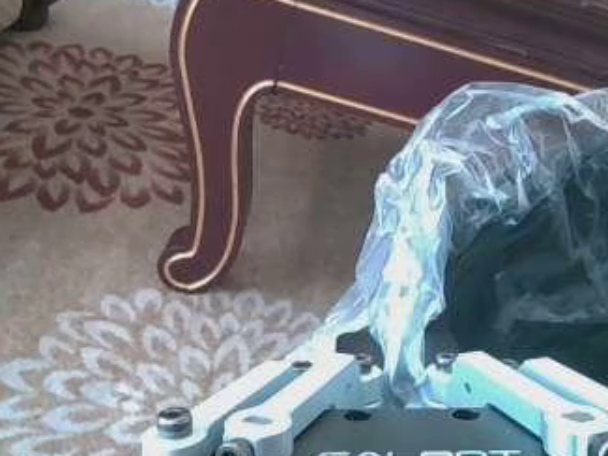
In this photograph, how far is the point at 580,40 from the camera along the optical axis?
0.720 meters

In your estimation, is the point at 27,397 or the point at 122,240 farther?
the point at 122,240

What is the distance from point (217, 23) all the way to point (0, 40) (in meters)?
0.813

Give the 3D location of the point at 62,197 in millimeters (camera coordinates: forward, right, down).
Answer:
(1059, -337, -45)

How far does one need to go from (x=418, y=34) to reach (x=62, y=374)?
51.7cm

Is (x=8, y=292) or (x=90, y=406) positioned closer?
(x=90, y=406)

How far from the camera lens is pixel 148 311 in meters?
0.914

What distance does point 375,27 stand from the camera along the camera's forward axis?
2.446ft

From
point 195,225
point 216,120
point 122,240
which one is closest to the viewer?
point 216,120

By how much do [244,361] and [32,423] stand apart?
23.8 centimetres

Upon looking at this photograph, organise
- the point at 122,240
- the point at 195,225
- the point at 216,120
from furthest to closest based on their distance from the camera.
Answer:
the point at 122,240 → the point at 195,225 → the point at 216,120

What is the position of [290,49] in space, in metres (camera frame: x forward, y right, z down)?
(0.771, -0.013, -0.189)

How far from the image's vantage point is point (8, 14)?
52.60 inches

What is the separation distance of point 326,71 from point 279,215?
40.9 cm

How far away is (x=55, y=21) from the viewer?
1.541 m

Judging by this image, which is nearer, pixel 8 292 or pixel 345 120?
pixel 8 292

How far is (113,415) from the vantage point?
30.69 inches

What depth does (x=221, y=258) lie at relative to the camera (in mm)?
929

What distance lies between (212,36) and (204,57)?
25mm

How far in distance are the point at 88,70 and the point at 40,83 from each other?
11.4 centimetres

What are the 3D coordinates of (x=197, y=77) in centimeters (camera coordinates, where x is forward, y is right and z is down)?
(80.1, -11.5, -16.4)

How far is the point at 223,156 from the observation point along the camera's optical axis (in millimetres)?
851

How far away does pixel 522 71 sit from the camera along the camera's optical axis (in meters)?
0.751
